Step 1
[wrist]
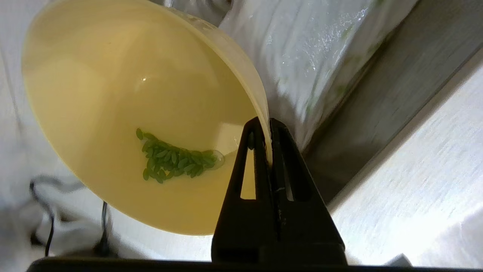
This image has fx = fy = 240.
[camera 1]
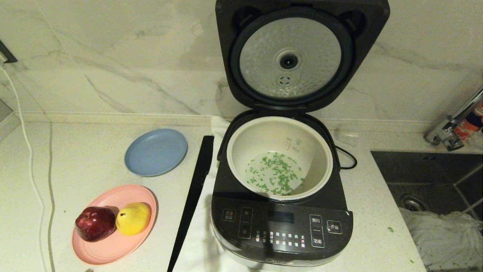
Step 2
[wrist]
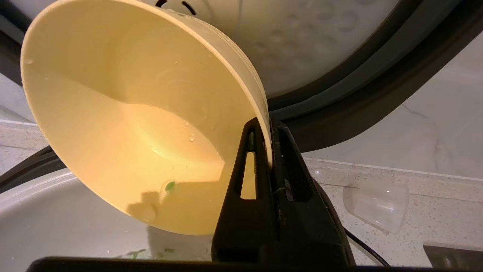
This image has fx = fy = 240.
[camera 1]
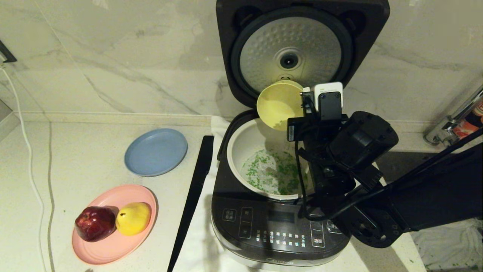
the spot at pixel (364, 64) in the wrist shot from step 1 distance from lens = 34.3 centimetres
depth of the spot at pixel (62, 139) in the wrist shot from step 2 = 16.1 centimetres
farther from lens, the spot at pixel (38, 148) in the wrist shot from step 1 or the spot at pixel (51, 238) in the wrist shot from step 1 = the spot at pixel (51, 238) in the wrist shot from step 1
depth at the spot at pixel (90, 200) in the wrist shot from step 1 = 40.9 centimetres
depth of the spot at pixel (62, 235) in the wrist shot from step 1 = 46.4 centimetres
